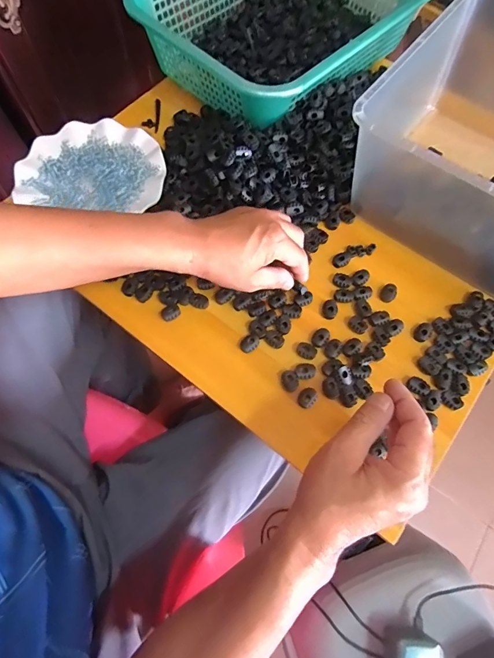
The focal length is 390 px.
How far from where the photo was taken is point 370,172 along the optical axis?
485 millimetres

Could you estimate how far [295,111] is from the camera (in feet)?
1.639

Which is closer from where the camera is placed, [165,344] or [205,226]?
[205,226]

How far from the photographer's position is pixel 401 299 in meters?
0.456

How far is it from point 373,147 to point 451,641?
629 mm

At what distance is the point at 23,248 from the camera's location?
0.309m

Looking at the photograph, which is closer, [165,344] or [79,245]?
[79,245]

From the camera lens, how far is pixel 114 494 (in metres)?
0.460

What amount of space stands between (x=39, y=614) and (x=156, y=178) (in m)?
0.456

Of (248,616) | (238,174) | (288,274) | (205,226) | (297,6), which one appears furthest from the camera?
(297,6)

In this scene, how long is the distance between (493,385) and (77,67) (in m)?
1.162

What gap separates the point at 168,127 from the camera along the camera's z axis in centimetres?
55.0

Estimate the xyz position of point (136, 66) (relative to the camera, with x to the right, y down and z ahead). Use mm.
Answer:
(-211, -504, 742)

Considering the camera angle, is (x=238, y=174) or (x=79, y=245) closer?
(x=79, y=245)

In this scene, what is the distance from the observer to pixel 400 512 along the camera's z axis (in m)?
0.266

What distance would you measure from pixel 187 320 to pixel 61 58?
0.560m

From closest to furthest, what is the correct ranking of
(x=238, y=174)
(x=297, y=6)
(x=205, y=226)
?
(x=205, y=226)
(x=238, y=174)
(x=297, y=6)

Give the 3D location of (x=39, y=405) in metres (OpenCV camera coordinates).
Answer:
(-0.267, 0.098, 0.498)

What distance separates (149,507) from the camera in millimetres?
435

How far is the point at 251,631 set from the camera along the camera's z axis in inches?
10.45

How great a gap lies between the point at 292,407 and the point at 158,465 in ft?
0.585

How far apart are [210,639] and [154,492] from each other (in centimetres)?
19.0

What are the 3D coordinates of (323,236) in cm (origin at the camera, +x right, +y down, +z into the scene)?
(9.5, -11.6, 48.6)
